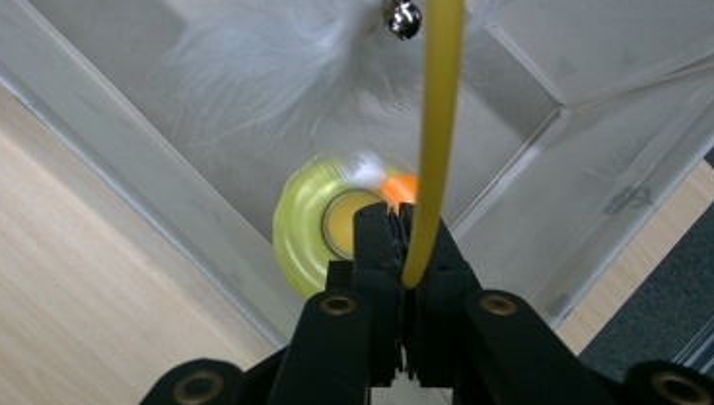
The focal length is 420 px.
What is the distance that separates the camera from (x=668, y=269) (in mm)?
1026

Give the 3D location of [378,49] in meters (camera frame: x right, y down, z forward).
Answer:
(0.018, -0.132, 0.368)

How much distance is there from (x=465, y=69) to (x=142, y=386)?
0.390m

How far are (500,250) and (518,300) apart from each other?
0.211m

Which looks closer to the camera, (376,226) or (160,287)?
(376,226)

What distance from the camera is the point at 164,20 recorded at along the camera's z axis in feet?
1.188

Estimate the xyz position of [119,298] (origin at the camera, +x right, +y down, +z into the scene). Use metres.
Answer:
(-0.202, 0.082, 0.356)

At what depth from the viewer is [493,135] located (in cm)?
37.2

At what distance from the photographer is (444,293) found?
80mm

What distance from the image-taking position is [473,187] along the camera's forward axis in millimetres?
370

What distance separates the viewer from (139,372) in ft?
1.166

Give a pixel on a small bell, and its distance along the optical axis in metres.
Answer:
(405, 18), 0.350 metres

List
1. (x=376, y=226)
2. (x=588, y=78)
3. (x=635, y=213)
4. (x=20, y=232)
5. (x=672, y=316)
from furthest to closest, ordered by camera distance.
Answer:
(x=672, y=316)
(x=20, y=232)
(x=588, y=78)
(x=635, y=213)
(x=376, y=226)

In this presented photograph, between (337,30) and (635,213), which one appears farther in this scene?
(337,30)

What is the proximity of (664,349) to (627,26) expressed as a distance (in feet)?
3.523

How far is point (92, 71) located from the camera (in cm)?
35.7

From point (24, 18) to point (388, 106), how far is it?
0.302 m

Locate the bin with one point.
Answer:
(121, 125)

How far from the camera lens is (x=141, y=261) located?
0.358 meters

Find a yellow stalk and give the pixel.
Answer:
[434,125]
